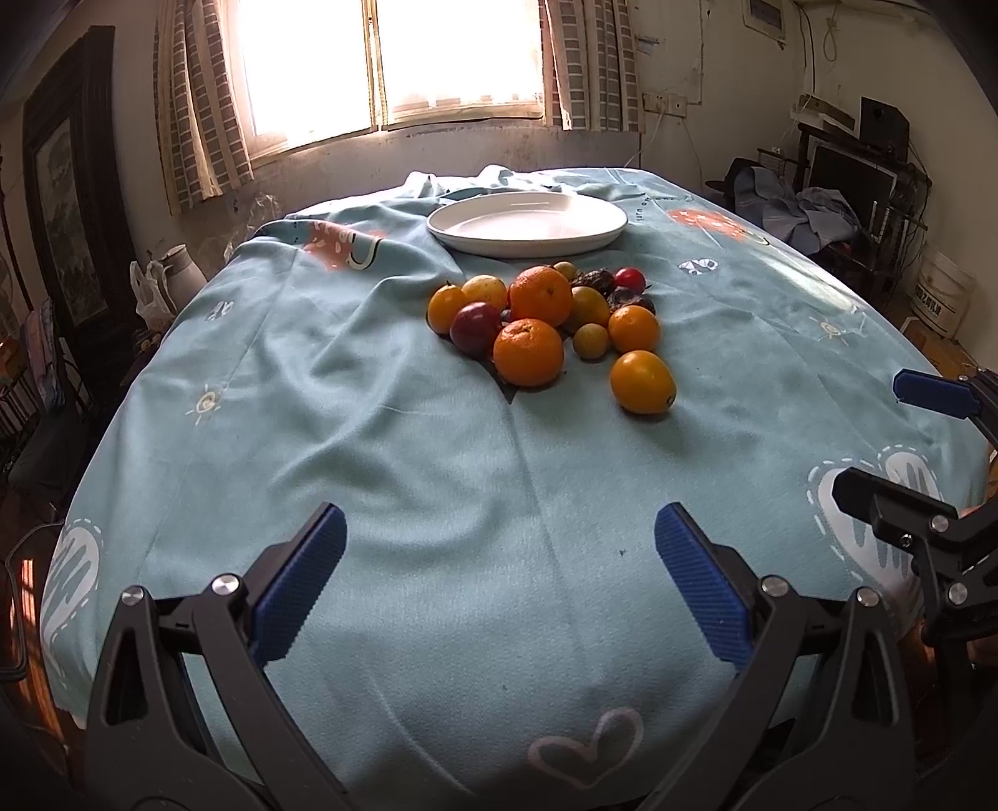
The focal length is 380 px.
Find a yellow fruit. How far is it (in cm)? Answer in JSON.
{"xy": [642, 384], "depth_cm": 20.9}
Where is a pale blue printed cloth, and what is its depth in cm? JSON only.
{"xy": [500, 643], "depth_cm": 12.4}
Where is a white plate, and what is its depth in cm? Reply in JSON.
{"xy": [511, 223], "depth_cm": 49.1}
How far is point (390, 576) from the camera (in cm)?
15.6
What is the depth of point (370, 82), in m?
0.837
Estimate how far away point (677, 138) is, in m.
1.091
